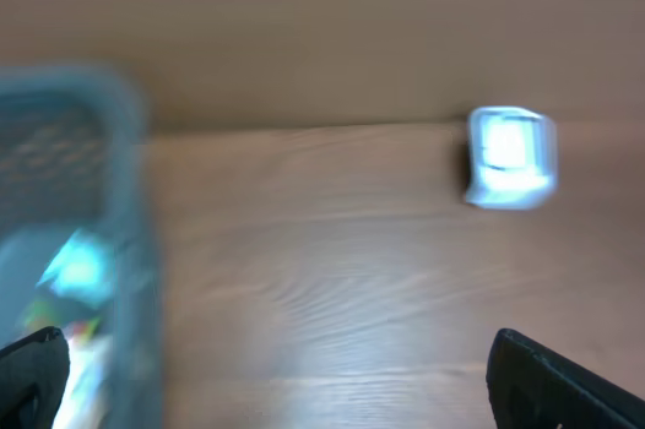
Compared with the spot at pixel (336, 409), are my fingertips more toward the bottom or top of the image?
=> The fingertips are closer to the top edge than the spot at pixel (336, 409).
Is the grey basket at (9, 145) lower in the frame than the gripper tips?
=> No.
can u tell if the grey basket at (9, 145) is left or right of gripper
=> My answer: left.
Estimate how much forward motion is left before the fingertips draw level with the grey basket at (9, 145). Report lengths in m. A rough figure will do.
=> About 0.31 metres along the axis.
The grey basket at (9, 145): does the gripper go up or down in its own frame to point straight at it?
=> Shift down.
